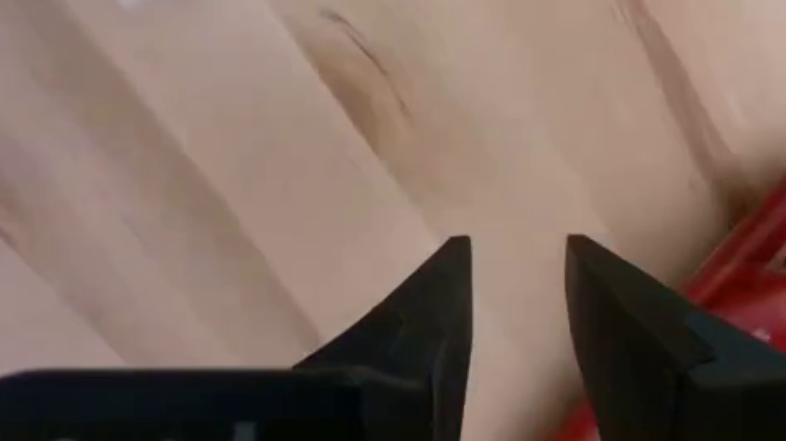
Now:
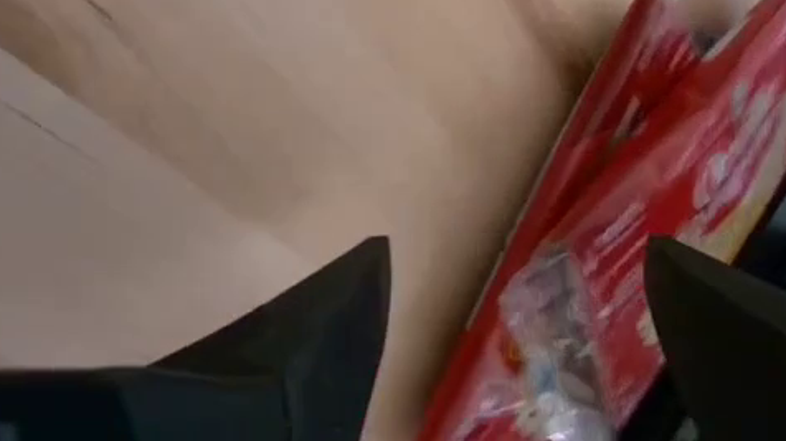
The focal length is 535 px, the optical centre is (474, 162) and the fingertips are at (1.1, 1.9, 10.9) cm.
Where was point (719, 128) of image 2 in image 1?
out of view
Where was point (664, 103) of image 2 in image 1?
out of view
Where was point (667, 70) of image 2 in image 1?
out of view
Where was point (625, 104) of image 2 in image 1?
[779, 243]
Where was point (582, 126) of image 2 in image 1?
[731, 251]
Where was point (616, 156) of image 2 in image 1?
[753, 284]
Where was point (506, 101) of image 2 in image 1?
[664, 215]
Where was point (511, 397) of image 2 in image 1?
out of view
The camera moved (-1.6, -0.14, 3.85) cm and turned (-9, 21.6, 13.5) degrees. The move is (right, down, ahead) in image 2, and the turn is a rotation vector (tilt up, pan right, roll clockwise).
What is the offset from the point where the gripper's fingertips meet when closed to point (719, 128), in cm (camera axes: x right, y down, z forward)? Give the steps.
In image 1: out of view, so can't triangulate
Estimated depth ≈ 16.3 cm
Right of the camera = (x - centre x) × depth / focal length = (719 - 474) × 16.3 / 535 = 7.5 cm
Down from the camera = (y - centre y) × depth / focal length = (128 - 162) × 16.3 / 535 = -1.0 cm
From the fingertips = (right, down, depth) - fingertips = (7.5, -1.0, 16.3) - (1.1, 1.9, 10.9) = (6.4, -2.9, 5.4) cm
If I closed now, would that point be between the fingertips? no
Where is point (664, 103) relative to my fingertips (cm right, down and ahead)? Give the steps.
In image 1: out of view, so can't triangulate
Estimated depth ≈ 16.0 cm
Right of the camera = (x - centre x) × depth / focal length = (664 - 474) × 16.0 / 535 = 5.7 cm
Down from the camera = (y - centre y) × depth / focal length = (103 - 162) × 16.0 / 535 = -1.8 cm
From the fingertips = (right, down, depth) - fingertips = (5.7, -1.8, 16.0) - (1.1, 1.9, 10.9) = (4.6, -3.7, 5.1) cm
If I closed now, would that point be between the fingertips? no
